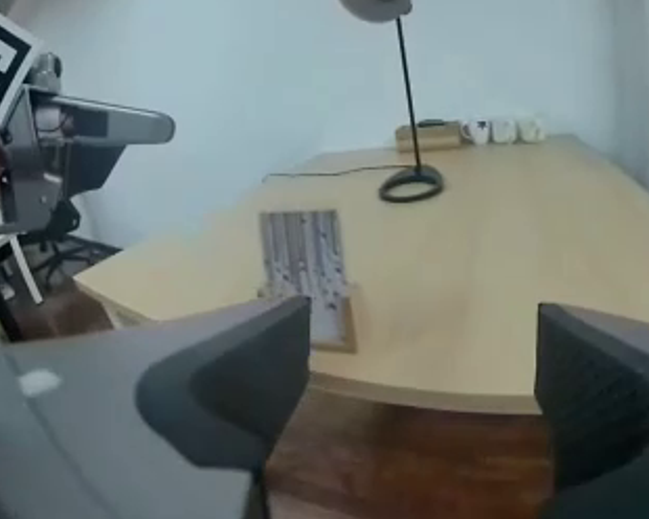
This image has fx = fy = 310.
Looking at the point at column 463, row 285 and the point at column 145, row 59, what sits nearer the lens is the point at column 463, row 285.
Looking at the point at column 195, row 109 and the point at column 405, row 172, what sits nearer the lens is the point at column 405, row 172.
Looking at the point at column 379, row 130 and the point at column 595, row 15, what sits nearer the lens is the point at column 595, row 15.
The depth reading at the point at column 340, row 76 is 1102 mm.
